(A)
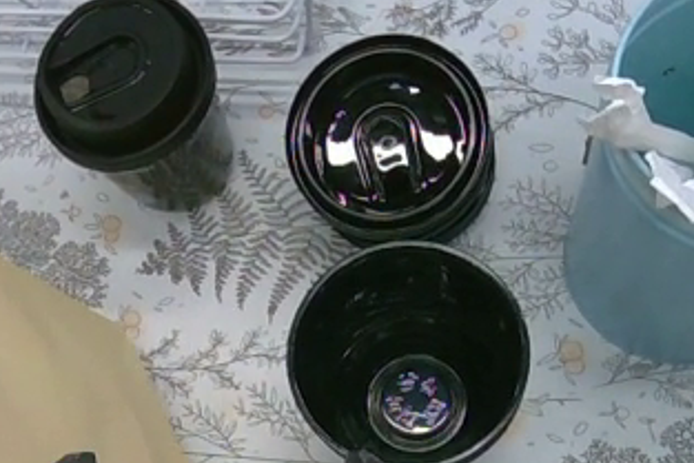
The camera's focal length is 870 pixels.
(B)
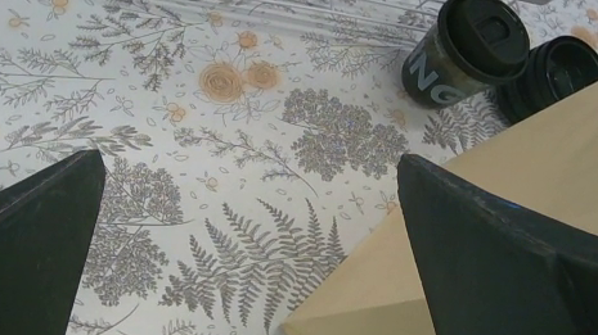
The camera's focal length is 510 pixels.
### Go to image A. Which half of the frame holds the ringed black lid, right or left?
Left

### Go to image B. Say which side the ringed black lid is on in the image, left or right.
Right

